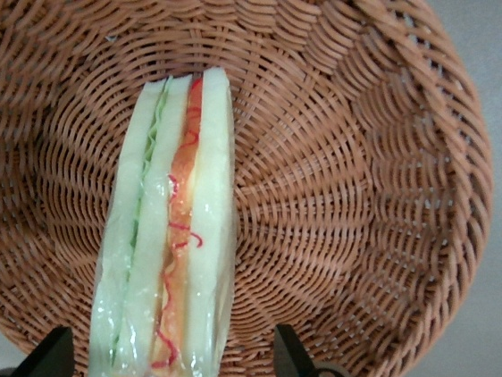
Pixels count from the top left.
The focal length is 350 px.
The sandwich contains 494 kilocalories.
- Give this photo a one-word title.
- Lunch
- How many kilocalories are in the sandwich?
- The sandwich contains 494 kilocalories.
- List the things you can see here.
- A wrapped sandwich, a woven basket, two dark gripper tips and a plain grey surface.
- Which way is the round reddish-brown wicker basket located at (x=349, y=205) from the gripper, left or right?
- Right
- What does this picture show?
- A wrapped sandwich on white bread lies in a round brown wicker basket, with the dark tips of a gripper at the bottom edge.
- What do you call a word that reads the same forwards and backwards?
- A palindrome
